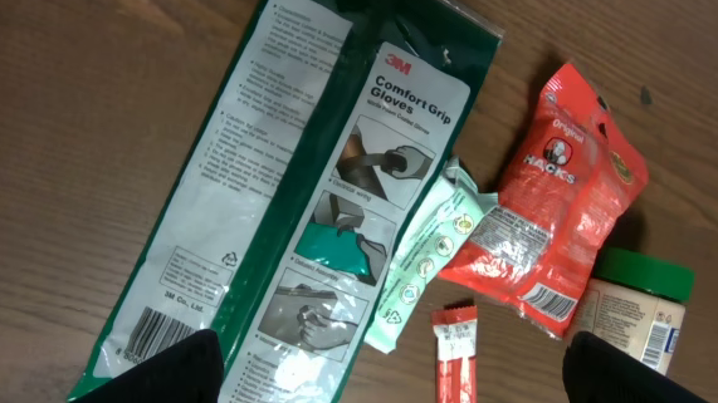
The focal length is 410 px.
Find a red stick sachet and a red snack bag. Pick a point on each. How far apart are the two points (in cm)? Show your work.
Red stick sachet: at (453, 373), depth ≈ 29.0 cm
Red snack bag: at (557, 197), depth ≈ 26.2 cm
Difference in the image plane ≈ 13.9 cm
Depth difference = 29.0 − 26.2 = 2.8 cm
Straight-line distance = √(difference in the image plane² + depth difference²) = √(13.9² + 2.8²) = 14.2 cm
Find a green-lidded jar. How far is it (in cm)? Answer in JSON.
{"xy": [633, 311], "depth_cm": 26.4}
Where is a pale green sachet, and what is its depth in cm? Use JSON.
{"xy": [425, 252], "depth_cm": 25.4}
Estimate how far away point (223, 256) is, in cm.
22.7
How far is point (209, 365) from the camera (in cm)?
9.6
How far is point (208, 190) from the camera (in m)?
0.227
